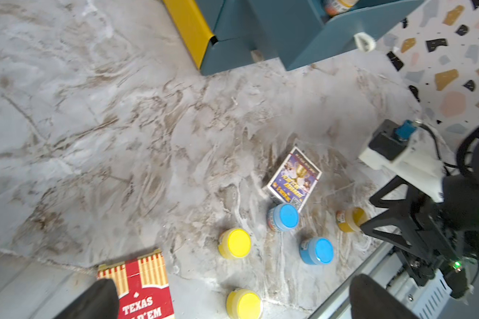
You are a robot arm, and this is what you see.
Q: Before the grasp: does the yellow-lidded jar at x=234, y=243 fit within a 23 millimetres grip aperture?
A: Nope
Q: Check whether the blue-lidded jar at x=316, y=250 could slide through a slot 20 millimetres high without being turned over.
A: Nope
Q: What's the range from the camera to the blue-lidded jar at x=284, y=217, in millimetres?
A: That's 328 millimetres.
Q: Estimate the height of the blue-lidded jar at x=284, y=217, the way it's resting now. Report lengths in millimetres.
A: Its top is 32 millimetres up.
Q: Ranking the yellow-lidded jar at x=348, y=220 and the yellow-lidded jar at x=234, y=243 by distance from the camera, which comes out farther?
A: The yellow-lidded jar at x=348, y=220 lies farther out.
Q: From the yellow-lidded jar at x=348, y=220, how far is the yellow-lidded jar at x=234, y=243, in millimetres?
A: roughly 198 millimetres
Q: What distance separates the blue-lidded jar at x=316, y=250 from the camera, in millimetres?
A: Somewhere near 329 millimetres.
